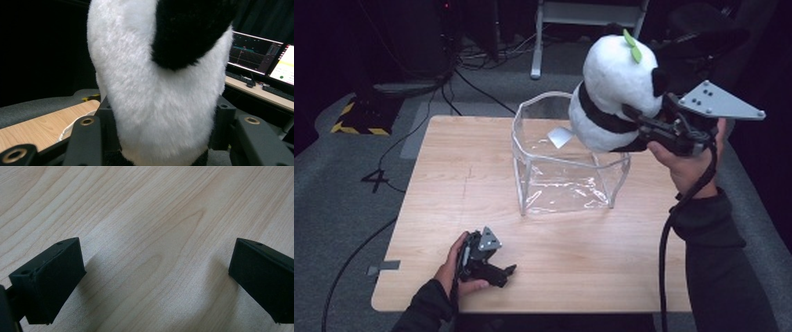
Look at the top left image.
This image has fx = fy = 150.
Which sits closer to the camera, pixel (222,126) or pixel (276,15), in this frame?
Pixel (222,126).
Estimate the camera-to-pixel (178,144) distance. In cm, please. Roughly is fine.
Roughly 7 centimetres.
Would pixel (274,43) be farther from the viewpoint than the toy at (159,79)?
Yes.
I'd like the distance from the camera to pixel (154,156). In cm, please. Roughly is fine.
Roughly 7 centimetres.
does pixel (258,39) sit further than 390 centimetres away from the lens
No.
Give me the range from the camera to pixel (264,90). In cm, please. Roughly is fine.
Roughly 148 centimetres.
